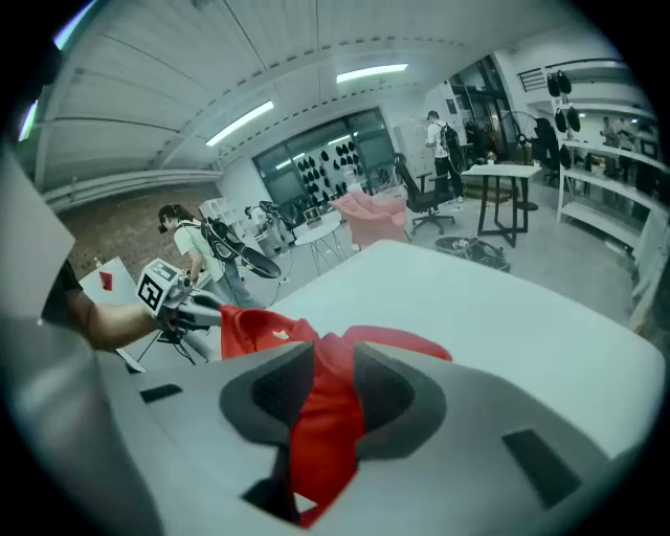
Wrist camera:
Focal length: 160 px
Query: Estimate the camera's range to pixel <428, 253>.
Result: 0.389 metres
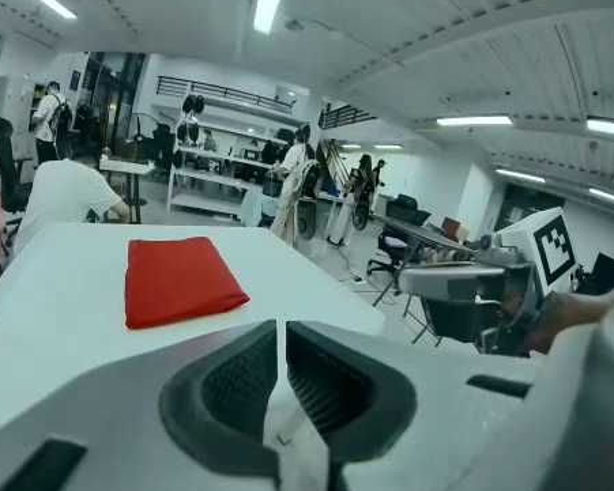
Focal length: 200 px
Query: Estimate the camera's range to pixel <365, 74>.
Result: 2.486 metres
